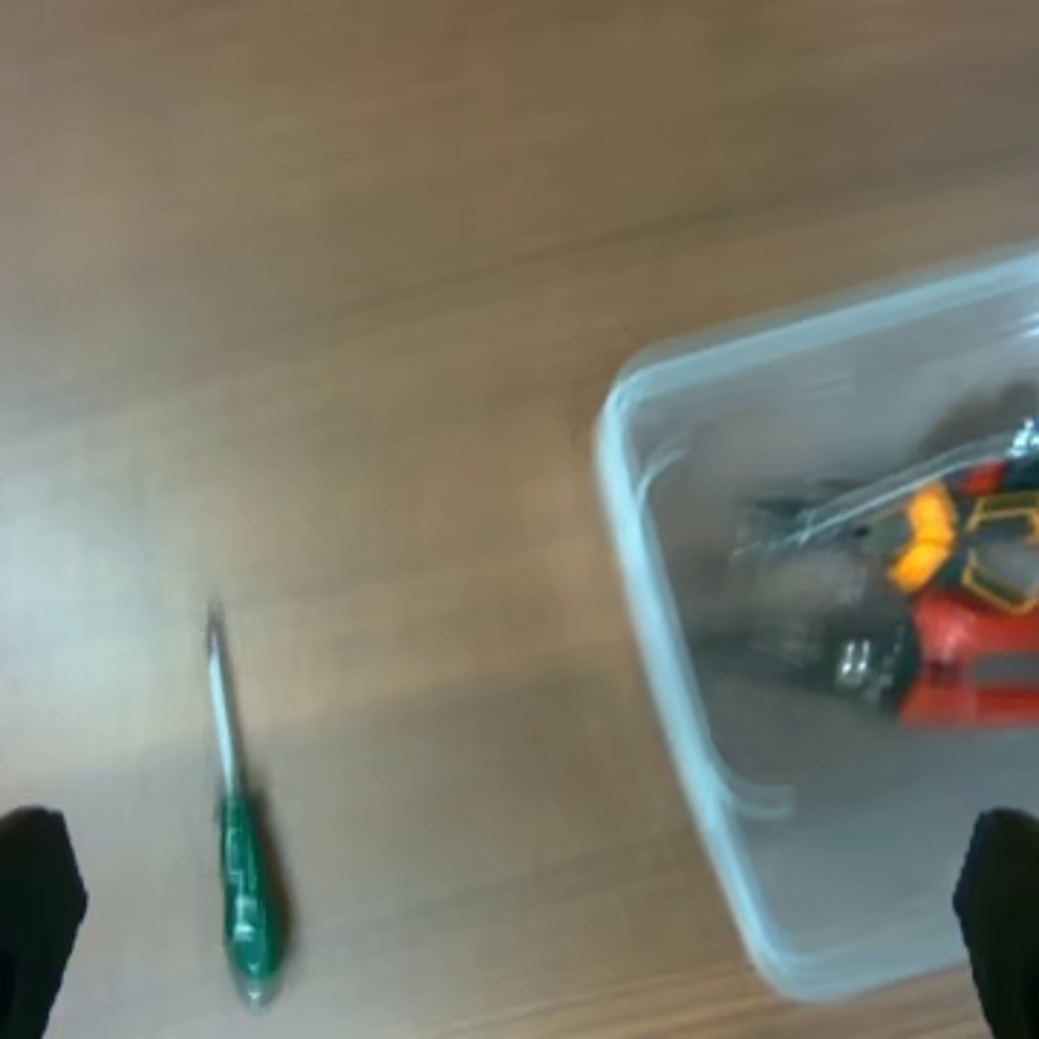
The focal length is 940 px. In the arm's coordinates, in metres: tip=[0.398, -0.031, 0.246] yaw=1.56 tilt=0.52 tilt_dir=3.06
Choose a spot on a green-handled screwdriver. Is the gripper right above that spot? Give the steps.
Green-handled screwdriver: pixel (252, 922)
Where the gripper would land: (494, 656)
Gap right in the picture ≈ -0.083 m
Gap up in the picture ≈ -0.093 m
Picture right, in the arm's axes = (cos(yaw), sin(yaw)) = (cos(1.56), sin(1.56)) = (0.011, 1.000)
Picture up, in the arm's axes = (-sin(yaw), cos(yaw)) = (-1.000, 0.011)
Move = gap right × picture right + gap up × picture up = -0.083 × (0.011, 1.000) + (-0.093) × (-1.000, 0.011) = (0.092, -0.084) m
New position = tip + move = (0.398, -0.031) + (0.092, -0.084) = (0.490, -0.115) m
Length of the move = √(0.092² + (-0.084)²) = 0.125 m
Lined up (within 0.02 m)? 0.125 ≥ 0.02, so no
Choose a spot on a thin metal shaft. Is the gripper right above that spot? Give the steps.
Thin metal shaft: pixel (215, 619)
Where the gripper would land: (494, 656)
Gap right in the picture ≈ -0.104 m
Gap up in the picture ≈ 0.012 m
Picture right, in the arm's axes = (cos(yaw), sin(yaw)) = (cos(1.56), sin(1.56)) = (0.011, 1.000)
Picture up, in the arm's axes = (-sin(yaw), cos(yaw)) = (-1.000, 0.011)
Move = gap right × picture right + gap up × picture up = -0.104 × (0.011, 1.000) + 0.012 × (-1.000, 0.011) = (-0.013, -0.104) m
New position = tip + move = (0.398, -0.031) + (-0.013, -0.104) = (0.385, -0.135) m
Length of the move = √((-0.013)² + (-0.104)²) = 0.105 m
Lined up (within 0.02 m)? 0.105 ≥ 0.02, so no
